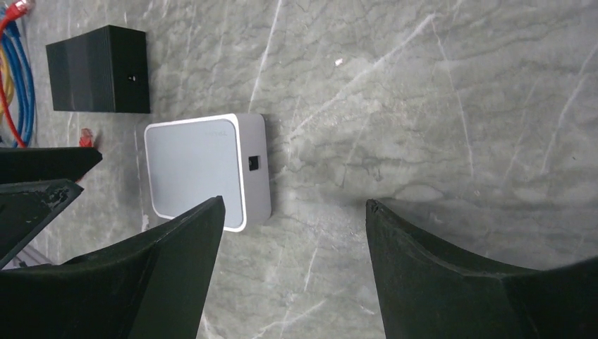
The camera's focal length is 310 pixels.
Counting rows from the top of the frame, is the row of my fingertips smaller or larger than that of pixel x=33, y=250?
Smaller.

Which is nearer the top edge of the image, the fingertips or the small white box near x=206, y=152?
The small white box near x=206, y=152.

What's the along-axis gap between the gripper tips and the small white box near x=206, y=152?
4.6 cm.

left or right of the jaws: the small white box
Left.

